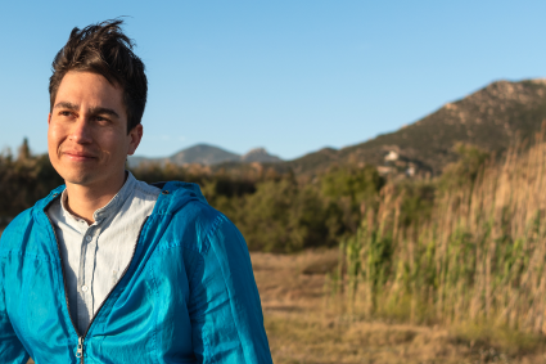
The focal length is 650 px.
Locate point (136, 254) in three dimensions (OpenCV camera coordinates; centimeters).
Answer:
(-35, 18, 162)

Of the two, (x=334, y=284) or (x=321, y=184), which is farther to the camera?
(x=321, y=184)

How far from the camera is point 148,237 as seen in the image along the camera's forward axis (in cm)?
164

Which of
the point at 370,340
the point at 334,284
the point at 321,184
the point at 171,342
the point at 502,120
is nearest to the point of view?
the point at 171,342

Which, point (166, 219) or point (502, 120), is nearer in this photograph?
point (166, 219)

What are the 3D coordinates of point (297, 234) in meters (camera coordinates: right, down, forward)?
(0.51, 1.18, 14.73)

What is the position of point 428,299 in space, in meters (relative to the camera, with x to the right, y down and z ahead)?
(1.88, 1.44, 8.37)

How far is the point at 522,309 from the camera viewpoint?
747 centimetres

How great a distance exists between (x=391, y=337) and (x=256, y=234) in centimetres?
789

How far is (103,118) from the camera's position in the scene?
1.67 meters

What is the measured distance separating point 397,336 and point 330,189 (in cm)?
1052

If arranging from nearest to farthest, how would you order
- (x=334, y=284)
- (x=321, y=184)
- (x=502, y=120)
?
(x=334, y=284)
(x=321, y=184)
(x=502, y=120)

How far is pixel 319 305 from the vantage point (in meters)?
9.39

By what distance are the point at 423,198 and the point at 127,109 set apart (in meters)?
13.8

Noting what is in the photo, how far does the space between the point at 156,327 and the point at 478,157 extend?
1546 centimetres

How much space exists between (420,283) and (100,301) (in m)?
7.15

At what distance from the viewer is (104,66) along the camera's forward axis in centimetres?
165

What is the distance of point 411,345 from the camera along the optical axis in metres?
7.04

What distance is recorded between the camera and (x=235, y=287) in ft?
5.24

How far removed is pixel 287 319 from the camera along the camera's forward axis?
8.24m

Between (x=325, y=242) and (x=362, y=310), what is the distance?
6.73m

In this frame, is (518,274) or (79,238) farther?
(518,274)

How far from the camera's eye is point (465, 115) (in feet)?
150
